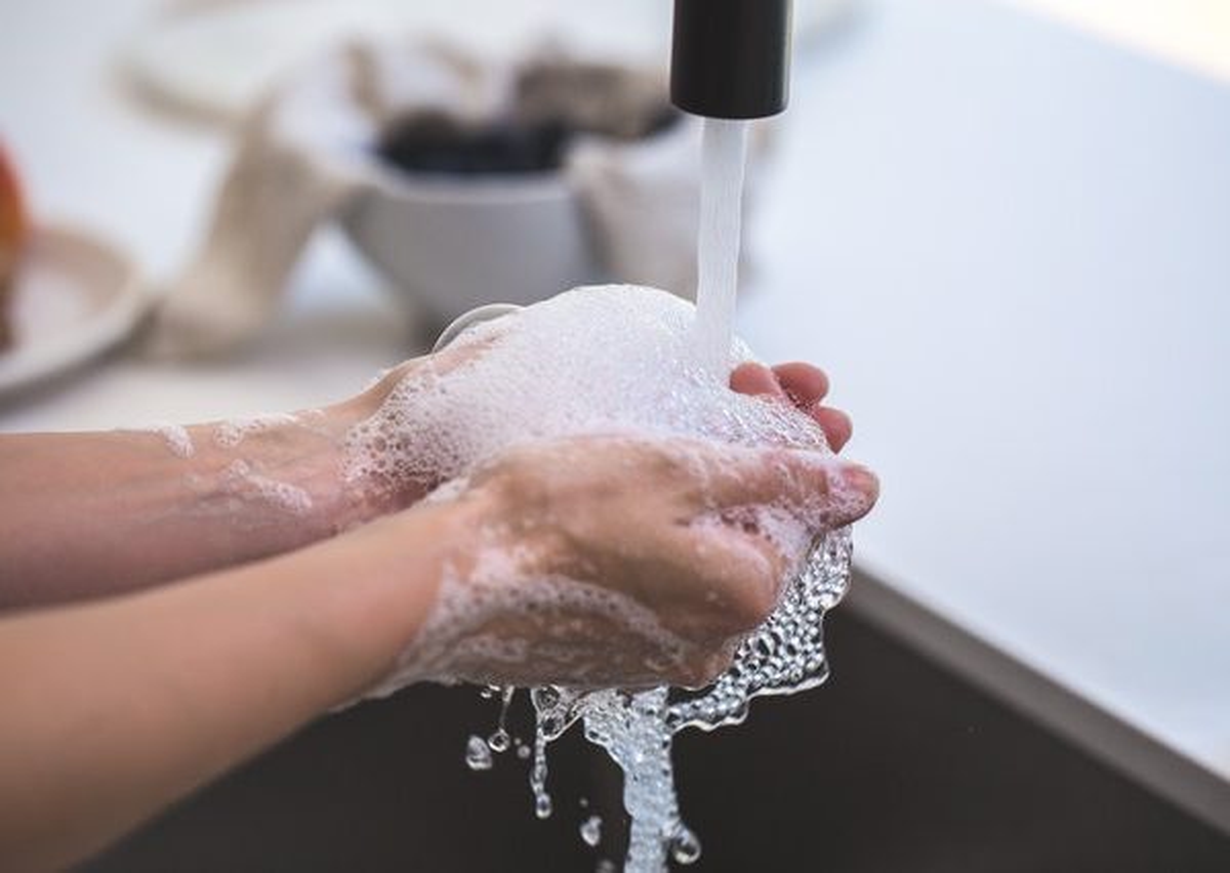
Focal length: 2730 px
Question: How long is the white bowl from one end to the other?
1: 0.13 meters 2: 0.06 meters 3: 0.26 meters
Answer: 1

